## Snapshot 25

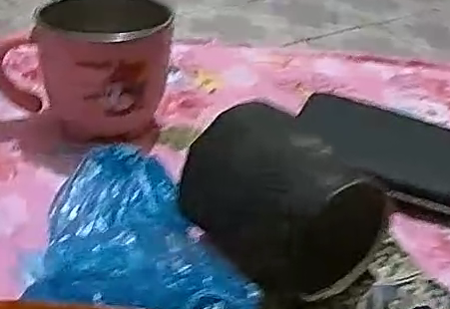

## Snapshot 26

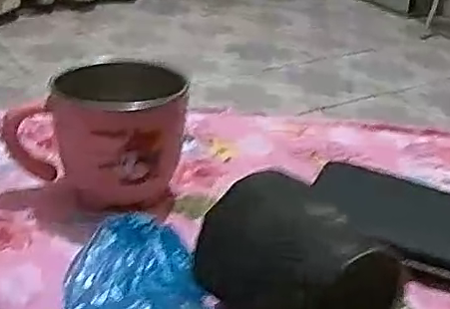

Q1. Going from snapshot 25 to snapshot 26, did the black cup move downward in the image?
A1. Yes

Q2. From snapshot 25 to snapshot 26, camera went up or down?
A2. Up

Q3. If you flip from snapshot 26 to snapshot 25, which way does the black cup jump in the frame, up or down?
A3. Up

